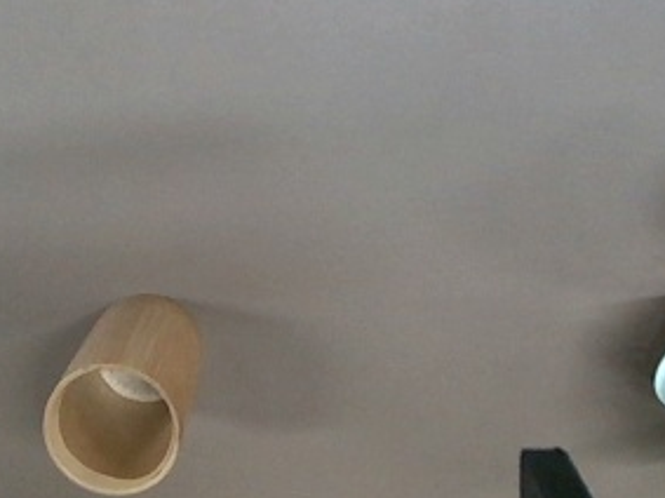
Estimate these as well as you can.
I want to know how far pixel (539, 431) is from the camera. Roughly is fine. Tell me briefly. Pixel (539, 431) appears at a camera distance of 69 cm.
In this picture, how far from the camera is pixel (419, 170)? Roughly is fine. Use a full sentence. The distance from the camera to pixel (419, 170) comes out to 63 cm.
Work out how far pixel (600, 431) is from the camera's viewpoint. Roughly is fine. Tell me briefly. Pixel (600, 431) sits 69 cm from the camera.
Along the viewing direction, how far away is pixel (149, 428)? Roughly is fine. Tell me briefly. The camera sees pixel (149, 428) at a depth of 61 cm.
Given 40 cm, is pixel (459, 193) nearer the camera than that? No
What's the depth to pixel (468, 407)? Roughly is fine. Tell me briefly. Pixel (468, 407) has a depth from the camera of 68 cm.
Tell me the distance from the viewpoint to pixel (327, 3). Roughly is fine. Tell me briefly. Pixel (327, 3) has a depth from the camera of 60 cm.
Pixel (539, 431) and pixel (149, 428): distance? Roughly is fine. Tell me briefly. Straight-line distance, pixel (539, 431) to pixel (149, 428): 28 cm.
